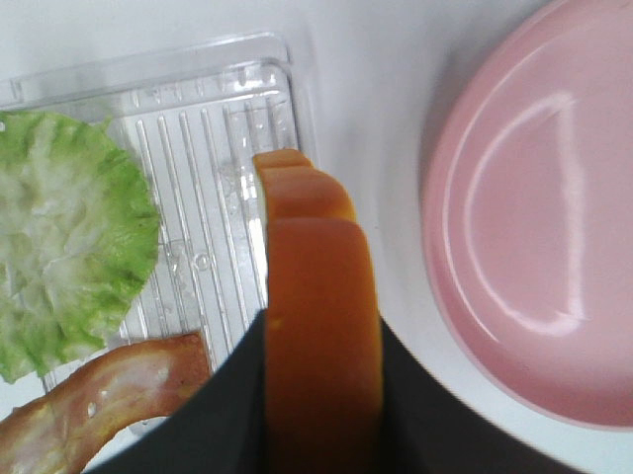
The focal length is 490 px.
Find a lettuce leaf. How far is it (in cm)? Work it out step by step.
Pixel: (80, 221)
Endpoints: (79, 121), (79, 356)
Size in pixels = 356 − 121 = 235 px
Real size ≈ 10.9 cm
Distance from the camera = focal length × real size ÷ size in pixels = 490 × 10.9 ÷ 235 = 22.7 cm
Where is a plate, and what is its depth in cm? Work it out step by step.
Pixel: (528, 192)
Endpoints: (528, 21), (528, 405)
Size in pixels = 405 − 21 = 384 px
Real size ≈ 17.6 cm
Distance from the camera = focal length × real size ÷ size in pixels = 490 × 17.6 ÷ 384 = 22.5 cm
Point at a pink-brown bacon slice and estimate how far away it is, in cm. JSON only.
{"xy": [141, 380], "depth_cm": 26.3}
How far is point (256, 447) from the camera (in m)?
0.071
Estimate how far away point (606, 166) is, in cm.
23.8
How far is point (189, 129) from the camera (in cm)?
24.6
